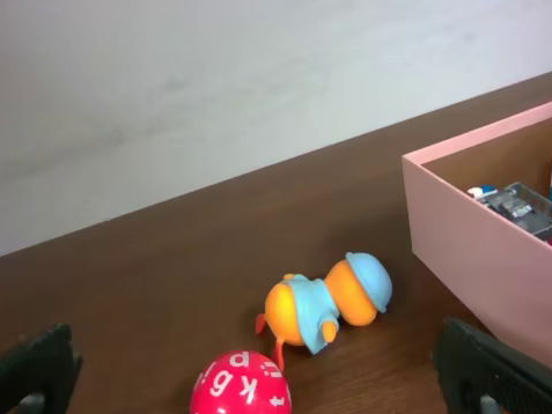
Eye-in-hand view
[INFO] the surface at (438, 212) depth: 28.6 cm
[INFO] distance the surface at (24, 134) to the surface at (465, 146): 58.5 cm
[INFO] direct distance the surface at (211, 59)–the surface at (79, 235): 35.5 cm
